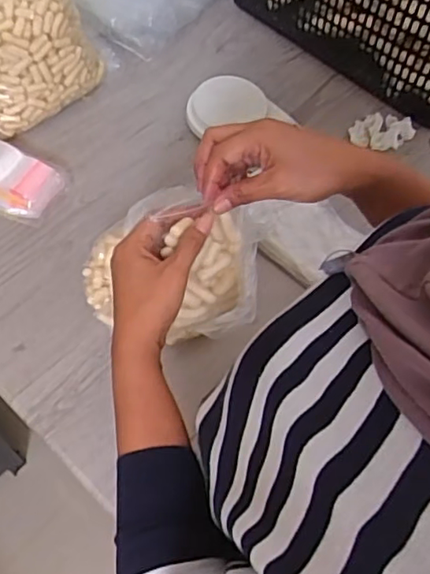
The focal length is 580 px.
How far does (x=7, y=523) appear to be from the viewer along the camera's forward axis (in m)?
1.350

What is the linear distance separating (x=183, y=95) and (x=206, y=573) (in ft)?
2.494

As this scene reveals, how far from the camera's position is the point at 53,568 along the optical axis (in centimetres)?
142.0

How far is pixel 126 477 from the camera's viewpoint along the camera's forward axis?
1.403 feet

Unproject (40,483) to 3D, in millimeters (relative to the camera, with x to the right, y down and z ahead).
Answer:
(-422, 474, 1387)

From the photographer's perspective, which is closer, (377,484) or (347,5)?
(377,484)

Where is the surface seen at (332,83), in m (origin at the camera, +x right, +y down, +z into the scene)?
(0.201, -0.349, 1.004)

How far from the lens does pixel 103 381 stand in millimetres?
714

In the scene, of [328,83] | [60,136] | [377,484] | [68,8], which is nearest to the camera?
[377,484]

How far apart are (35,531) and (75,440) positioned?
86.9cm

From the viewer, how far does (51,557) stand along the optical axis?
4.644ft

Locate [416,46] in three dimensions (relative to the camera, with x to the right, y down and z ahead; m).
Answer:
(0.291, -0.348, 0.856)

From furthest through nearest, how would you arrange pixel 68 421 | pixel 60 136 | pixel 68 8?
pixel 60 136, pixel 68 8, pixel 68 421

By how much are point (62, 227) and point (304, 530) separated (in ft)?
2.143

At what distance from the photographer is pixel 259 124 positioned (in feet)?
1.541

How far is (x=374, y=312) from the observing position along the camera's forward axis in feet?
0.944

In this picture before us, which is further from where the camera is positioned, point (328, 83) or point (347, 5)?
point (328, 83)

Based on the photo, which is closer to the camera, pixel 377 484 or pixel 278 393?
pixel 377 484

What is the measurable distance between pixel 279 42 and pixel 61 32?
1.419 ft

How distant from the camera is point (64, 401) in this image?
699 millimetres

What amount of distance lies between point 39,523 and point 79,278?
883mm

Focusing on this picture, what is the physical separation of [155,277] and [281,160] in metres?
0.139

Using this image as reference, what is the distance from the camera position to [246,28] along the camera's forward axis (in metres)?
1.066
